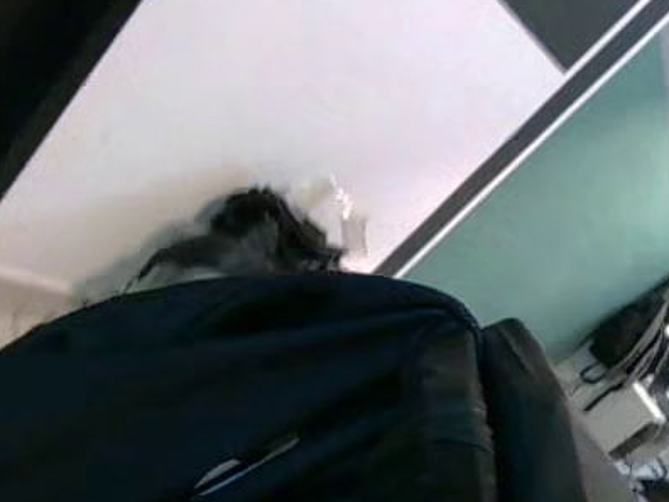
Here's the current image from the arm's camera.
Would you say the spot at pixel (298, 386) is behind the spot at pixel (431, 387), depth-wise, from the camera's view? yes
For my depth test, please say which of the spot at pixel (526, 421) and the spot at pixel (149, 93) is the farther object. Farther: the spot at pixel (149, 93)
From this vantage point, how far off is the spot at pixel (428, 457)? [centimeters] That's 6.9 centimeters.
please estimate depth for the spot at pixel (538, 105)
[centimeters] 127.8 centimeters or so.
